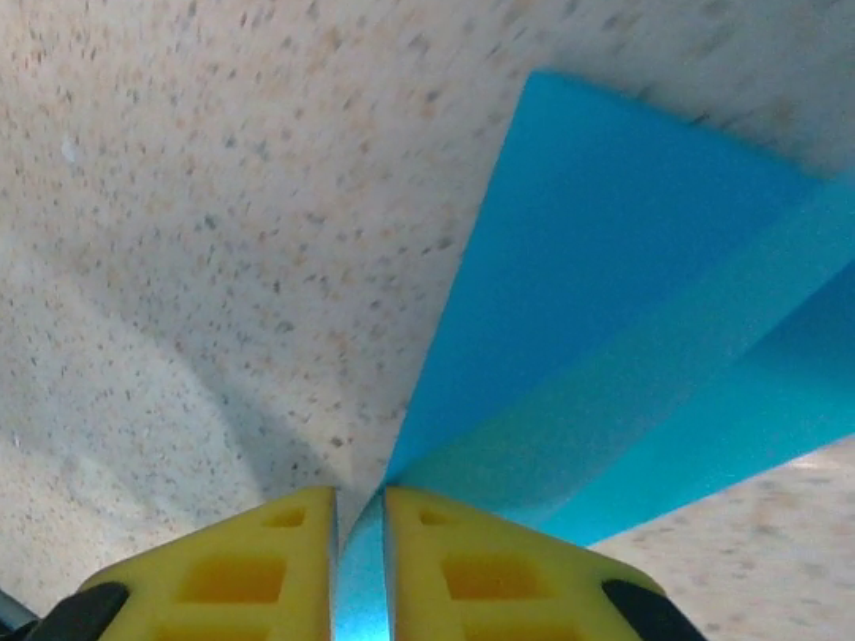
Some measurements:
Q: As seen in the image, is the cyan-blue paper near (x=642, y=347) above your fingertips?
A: Yes.
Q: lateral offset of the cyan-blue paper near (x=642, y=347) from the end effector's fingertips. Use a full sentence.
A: Measured sideways from the fingers, the position of the cyan-blue paper is 5.3 centimeters to the right.
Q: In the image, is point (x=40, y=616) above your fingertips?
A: No.
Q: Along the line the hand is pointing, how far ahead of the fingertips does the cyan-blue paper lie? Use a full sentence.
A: The forward distance from the fingertips along the gripper's pointing direction to the cyan-blue paper is 3.1 centimeters.
